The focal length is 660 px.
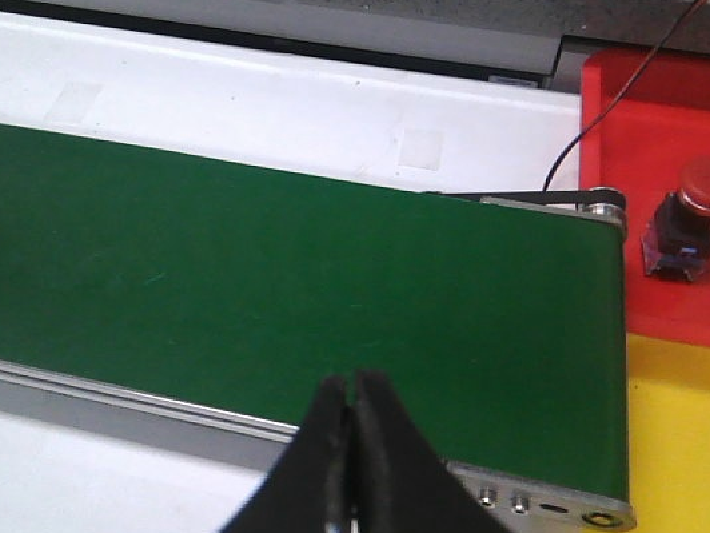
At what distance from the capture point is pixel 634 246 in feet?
1.436

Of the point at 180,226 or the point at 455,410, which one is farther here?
the point at 180,226

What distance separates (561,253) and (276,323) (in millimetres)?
153

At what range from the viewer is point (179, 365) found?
0.310 meters

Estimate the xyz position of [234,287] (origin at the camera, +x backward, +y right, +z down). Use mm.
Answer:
(-334, -62, 11)

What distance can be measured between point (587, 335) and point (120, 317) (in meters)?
0.227

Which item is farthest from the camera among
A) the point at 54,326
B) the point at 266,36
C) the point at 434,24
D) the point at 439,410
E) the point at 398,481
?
the point at 266,36

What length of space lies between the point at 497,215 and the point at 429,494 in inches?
11.72

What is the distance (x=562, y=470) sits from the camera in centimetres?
28.2

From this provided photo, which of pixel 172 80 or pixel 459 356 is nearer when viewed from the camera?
pixel 459 356

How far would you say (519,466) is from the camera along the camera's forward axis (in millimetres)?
283

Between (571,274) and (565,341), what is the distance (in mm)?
40

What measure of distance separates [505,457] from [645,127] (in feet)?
1.072

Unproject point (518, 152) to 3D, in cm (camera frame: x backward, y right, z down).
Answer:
(-48.9, 12.1, -8.4)

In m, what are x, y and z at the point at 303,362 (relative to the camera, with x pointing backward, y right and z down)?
(-0.311, -0.024, 0.045)

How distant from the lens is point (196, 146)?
490mm

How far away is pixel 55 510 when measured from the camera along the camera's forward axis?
339 mm

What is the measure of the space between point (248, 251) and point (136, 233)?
0.063m

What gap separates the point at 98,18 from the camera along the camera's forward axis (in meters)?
0.578

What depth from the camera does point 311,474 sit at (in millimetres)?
82

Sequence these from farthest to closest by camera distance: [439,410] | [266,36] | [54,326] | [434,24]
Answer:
1. [266,36]
2. [434,24]
3. [54,326]
4. [439,410]

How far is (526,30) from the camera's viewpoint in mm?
485

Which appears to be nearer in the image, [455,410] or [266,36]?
[455,410]
